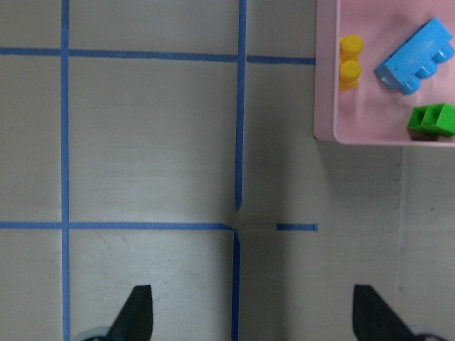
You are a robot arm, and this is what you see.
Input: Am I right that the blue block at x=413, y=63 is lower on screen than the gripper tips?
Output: no
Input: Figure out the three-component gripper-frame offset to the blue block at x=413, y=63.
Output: 0.225 m to the right, then 0.167 m up, then 0.291 m forward
